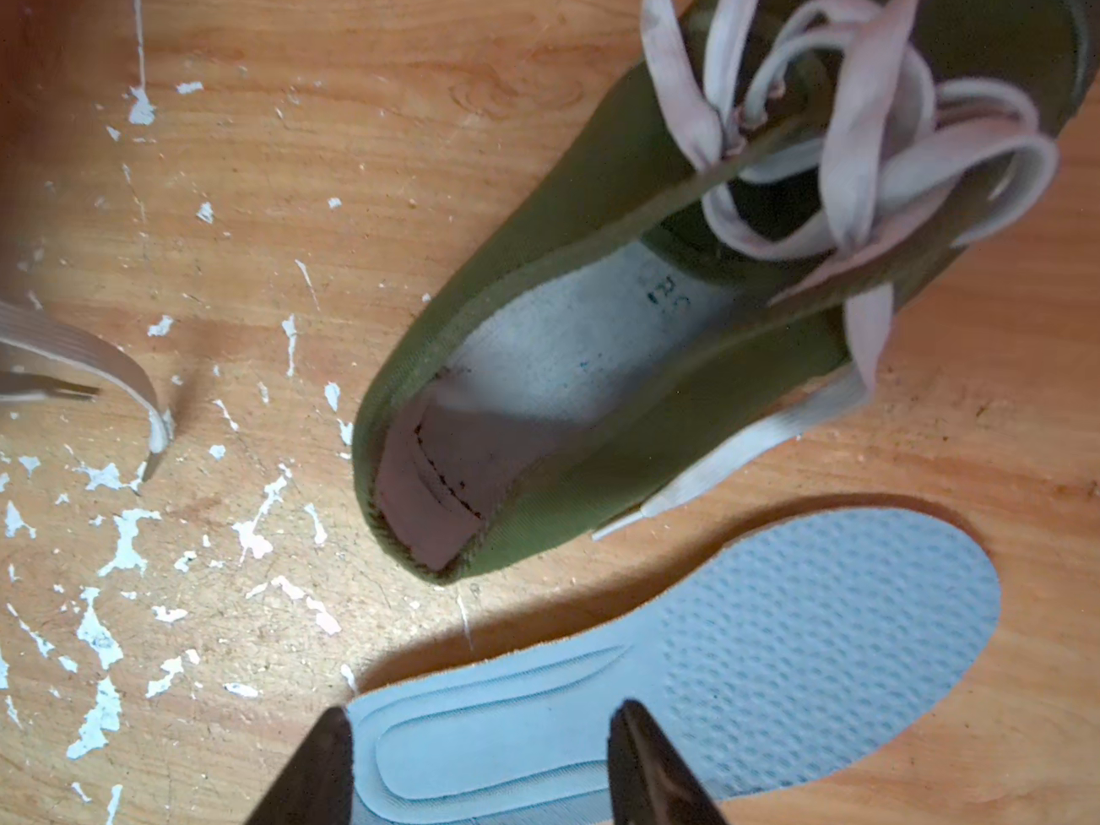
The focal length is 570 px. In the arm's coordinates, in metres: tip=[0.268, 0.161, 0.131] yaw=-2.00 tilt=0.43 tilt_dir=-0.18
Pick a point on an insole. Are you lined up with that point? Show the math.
Insole: at (820, 633)
Spot straight below the gripper: (524, 540)
Offset right in the picture ≈ 0.106 m
Offset up in the picture ≈ -0.027 m
Picture right, in the arm's axes = (cos(yaw), sin(yaw)) = (cos(-2.00), sin(-2.00)) = (-0.416, -0.909)
Picture up, in the arm's axes = (-sin(yaw), cos(yaw)) = (0.909, -0.416)
Move = offset right * picture right + offset up * picture up = 0.106 * (-0.416, -0.909) + (-0.027) * (0.909, -0.416) = (-0.069, -0.085) m
Target = tip + move = (0.268, 0.161) + (-0.069, -0.085) = (0.199, 0.076) m
Length of the move = sqrt((-0.069)^2 + (-0.085)^2) = 0.109 m
Lined up (within 0.02 m)? 0.109 >= 0.02, so no
